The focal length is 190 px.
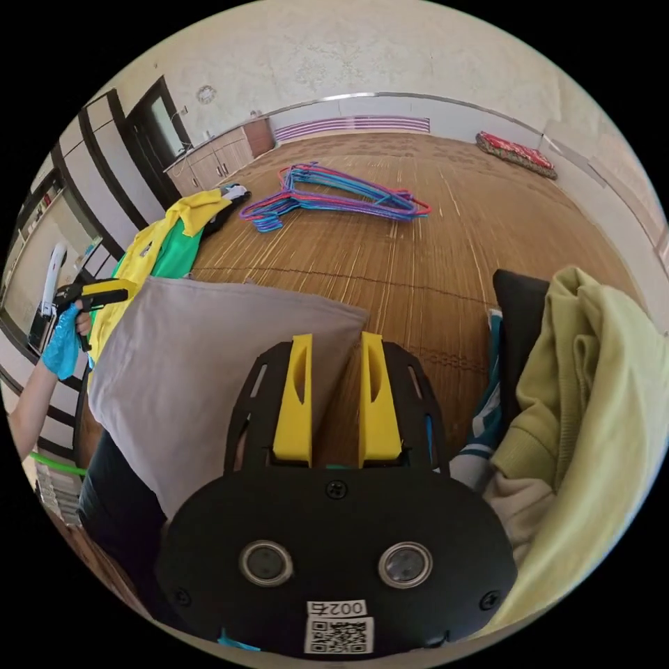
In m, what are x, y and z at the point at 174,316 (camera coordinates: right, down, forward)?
(-0.319, -0.043, 0.307)

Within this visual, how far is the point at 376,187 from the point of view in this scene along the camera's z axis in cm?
36.3

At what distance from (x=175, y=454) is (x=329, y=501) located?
11.08 inches

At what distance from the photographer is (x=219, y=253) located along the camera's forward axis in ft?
1.383

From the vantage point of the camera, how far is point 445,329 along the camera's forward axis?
0.245 m

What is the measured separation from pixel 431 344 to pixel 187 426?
34.7 cm

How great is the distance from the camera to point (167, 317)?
31.0 centimetres

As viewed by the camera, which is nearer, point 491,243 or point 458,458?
point 458,458

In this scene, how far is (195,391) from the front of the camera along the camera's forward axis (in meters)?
0.228

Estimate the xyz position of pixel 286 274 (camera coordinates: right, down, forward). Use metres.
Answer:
(-0.088, -0.115, 0.334)

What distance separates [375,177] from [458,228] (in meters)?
0.384

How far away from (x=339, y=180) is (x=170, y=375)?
633mm

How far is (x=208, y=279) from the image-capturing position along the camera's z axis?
37.7 centimetres

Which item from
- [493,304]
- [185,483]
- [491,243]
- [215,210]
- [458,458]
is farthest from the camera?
[215,210]

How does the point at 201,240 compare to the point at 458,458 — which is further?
the point at 201,240

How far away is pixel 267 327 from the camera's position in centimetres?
26.5

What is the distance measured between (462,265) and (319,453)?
37.1 centimetres

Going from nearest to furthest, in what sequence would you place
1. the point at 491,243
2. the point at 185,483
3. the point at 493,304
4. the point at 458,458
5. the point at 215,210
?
the point at 458,458 → the point at 185,483 → the point at 493,304 → the point at 491,243 → the point at 215,210

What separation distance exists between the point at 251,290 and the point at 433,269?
30.8cm

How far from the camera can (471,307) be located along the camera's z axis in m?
0.255

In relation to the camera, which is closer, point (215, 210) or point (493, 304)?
point (493, 304)

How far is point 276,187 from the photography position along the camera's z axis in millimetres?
617

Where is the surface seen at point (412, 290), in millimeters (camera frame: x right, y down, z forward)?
(119, -75, 284)
